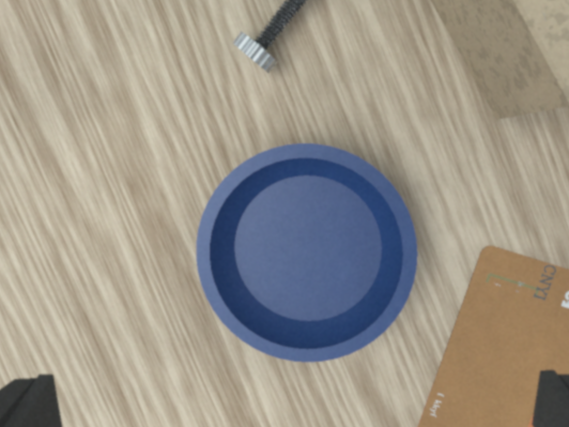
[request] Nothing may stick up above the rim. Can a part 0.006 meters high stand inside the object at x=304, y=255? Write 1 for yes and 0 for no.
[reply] 1
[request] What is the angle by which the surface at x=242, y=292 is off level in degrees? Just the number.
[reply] 53
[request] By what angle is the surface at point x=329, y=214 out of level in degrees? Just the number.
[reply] 0
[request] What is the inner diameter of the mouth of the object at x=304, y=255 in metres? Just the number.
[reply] 0.060
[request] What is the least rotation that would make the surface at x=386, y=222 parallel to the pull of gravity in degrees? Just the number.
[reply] 31
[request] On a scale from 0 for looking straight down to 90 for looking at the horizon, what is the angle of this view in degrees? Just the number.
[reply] 9
